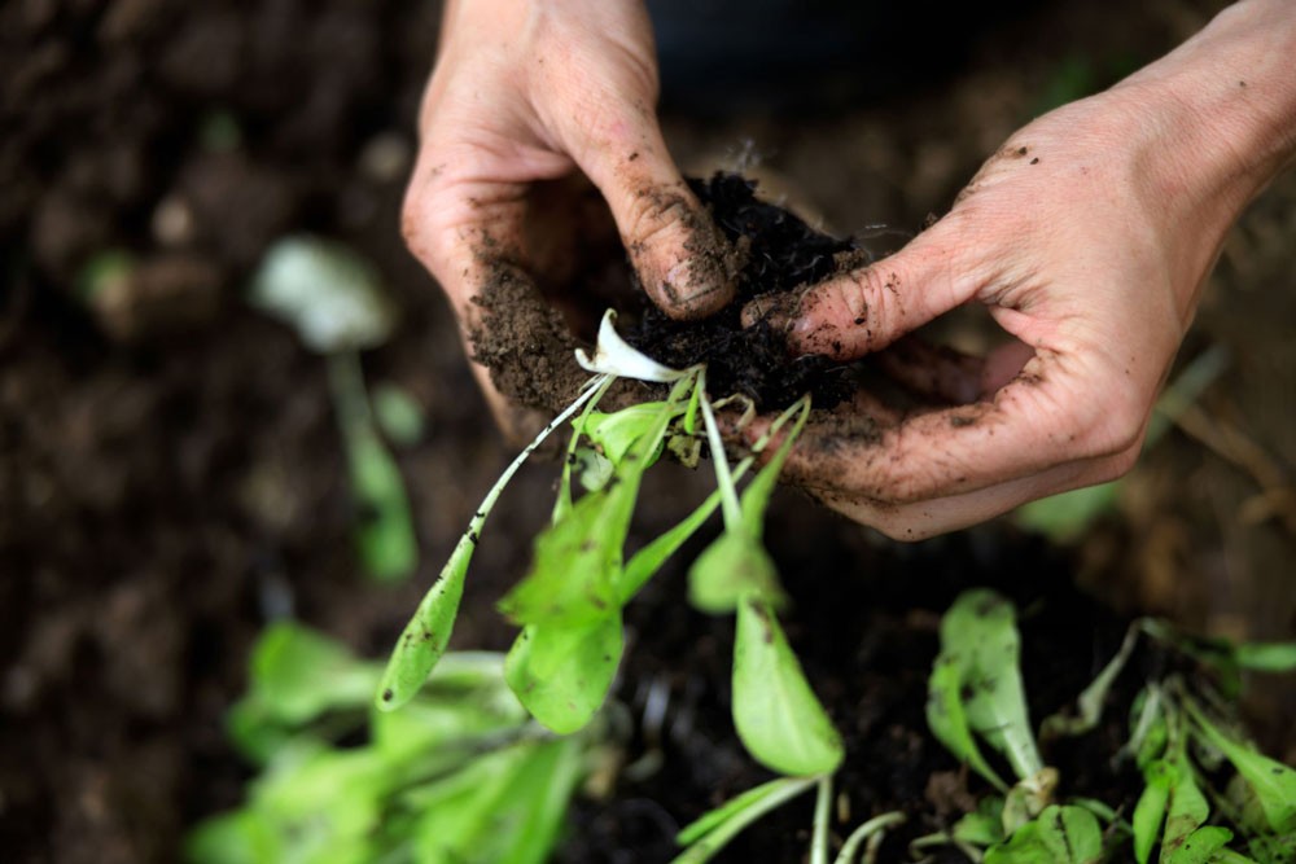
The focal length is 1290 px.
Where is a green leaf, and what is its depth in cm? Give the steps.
Position in the image: (450, 586)
Edges: (380, 707), (595, 378)
Size in the image = √((595 - 380)² + (707 - 378)²) = 393 px
Real size ≈ 9.5 cm
Distance = focal length × real size / size in the image = 1290 × 9.5 / 393 = 31.2 cm
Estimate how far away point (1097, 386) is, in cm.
29.6
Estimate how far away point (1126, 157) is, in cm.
31.4
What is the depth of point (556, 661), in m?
0.295
